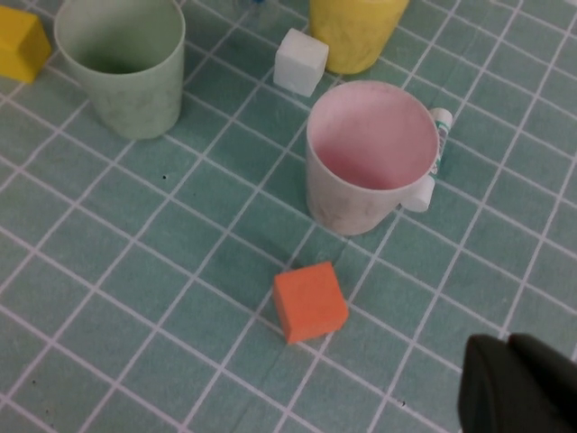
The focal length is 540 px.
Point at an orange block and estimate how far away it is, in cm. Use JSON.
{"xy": [311, 307], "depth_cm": 32.9}
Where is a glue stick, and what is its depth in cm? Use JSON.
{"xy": [417, 202], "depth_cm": 39.7}
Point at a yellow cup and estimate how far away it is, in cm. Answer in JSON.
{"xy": [355, 27], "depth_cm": 39.6}
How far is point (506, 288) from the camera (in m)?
0.391
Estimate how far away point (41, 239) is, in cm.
36.9
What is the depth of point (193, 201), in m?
0.392
